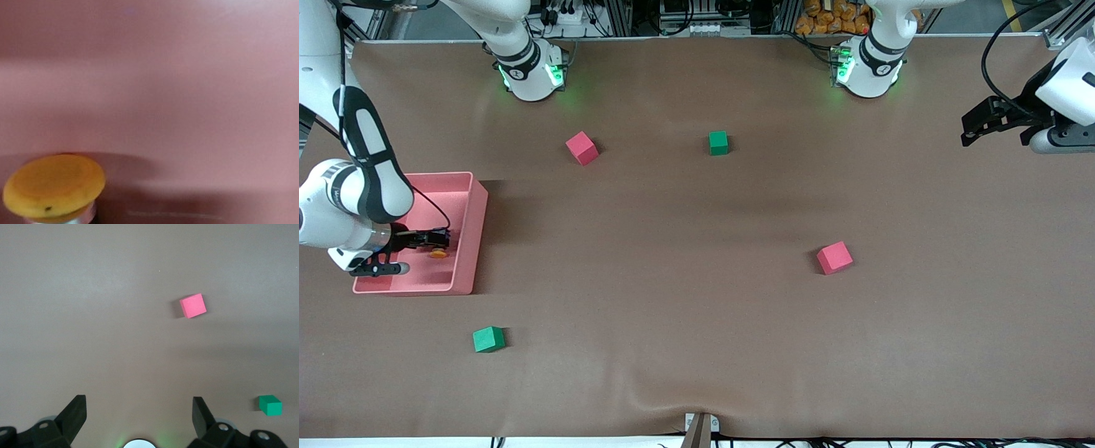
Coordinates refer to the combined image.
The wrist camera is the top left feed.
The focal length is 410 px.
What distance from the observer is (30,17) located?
0.15 m

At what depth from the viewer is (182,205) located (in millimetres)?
180

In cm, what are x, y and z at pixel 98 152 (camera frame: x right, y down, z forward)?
(-2.2, 1.7, 17.2)

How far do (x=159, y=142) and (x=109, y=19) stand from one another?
2.15 inches

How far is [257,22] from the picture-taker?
0.513 feet

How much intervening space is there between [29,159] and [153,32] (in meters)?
0.07

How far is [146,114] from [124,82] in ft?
0.05

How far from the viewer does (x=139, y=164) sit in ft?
0.57

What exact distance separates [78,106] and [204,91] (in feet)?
0.17

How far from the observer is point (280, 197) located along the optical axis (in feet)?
0.59

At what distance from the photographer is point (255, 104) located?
0.17 m

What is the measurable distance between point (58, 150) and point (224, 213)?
0.08 meters

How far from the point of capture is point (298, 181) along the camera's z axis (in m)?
0.18

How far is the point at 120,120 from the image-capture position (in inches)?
6.59

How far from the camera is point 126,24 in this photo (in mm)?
155

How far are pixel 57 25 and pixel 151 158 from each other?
0.07m

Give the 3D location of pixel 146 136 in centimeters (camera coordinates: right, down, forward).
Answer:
(-0.1, 1.0, 17.0)

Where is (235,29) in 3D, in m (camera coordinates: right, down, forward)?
(0.032, -0.031, 0.157)
